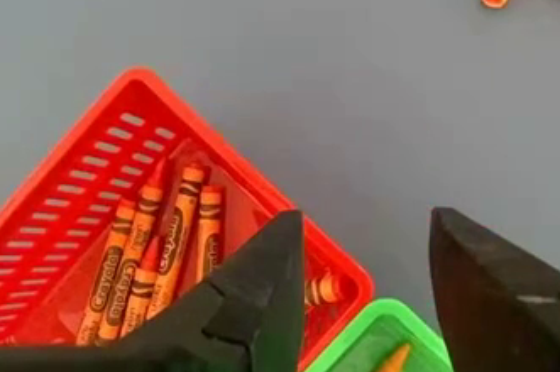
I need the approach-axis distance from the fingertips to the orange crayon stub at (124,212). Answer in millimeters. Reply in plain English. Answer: The approach-axis offset between the TCP and the orange crayon stub at (124,212) is 113 millimeters.
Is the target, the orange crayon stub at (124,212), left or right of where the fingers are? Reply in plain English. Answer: Measured against the claw, the orange crayon stub at (124,212) lies left.
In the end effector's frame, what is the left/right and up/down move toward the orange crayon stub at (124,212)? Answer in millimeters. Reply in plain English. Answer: To line the gripper up with the orange crayon stub at (124,212) in its own frame, it should move 92 millimeters to the left and 52 millimeters down.
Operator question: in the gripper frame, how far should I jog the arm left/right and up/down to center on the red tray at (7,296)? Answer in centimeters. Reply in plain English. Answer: Aligning the claw with the red tray at (7,296) in the gripper frame takes 13.6 centimeters to the left and 8.0 centimeters down.
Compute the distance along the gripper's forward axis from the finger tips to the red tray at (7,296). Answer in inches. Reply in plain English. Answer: The approach-axis offset between the TCP and the red tray at (7,296) is 3.6 inches.
